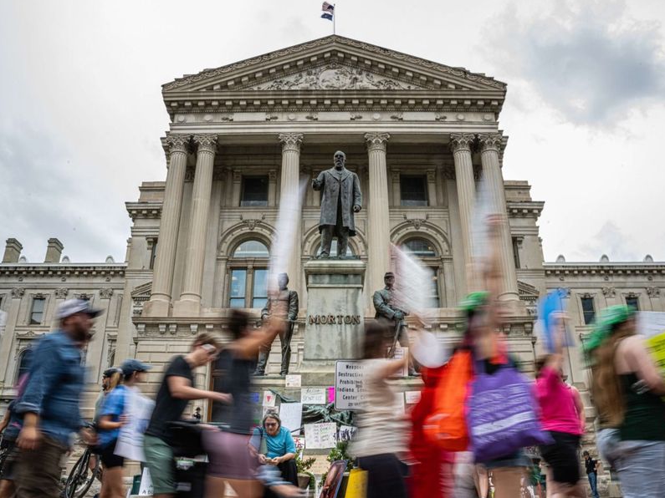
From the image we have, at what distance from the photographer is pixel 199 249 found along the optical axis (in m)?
29.0

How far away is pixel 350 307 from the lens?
11.4 meters

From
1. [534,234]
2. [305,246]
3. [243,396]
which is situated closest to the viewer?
[243,396]

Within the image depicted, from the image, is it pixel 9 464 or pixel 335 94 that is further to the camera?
pixel 335 94

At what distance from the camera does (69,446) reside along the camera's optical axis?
418 centimetres

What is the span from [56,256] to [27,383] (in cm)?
5385

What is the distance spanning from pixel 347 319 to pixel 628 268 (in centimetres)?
4150

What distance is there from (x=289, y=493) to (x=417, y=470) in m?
1.04

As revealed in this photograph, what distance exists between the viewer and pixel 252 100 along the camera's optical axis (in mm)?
32175

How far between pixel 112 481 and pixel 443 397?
3521 mm

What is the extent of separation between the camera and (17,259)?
2078 inches

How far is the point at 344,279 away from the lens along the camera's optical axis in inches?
459

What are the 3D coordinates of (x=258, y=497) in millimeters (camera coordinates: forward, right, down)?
(4227, -557, 1881)

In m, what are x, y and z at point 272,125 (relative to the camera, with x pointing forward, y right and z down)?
(31.97, -3.46, -7.10)

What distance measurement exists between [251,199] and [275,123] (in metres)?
5.04

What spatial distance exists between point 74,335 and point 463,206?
2752 cm

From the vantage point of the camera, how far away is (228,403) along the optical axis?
4.20m

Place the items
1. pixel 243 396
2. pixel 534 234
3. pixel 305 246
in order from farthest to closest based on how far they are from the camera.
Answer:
pixel 534 234 > pixel 305 246 > pixel 243 396

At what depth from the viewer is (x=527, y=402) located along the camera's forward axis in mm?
3638

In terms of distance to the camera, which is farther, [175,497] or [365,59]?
[365,59]

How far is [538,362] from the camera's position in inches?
222

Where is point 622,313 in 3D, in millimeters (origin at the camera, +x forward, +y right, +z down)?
(4064, 2116, 472)
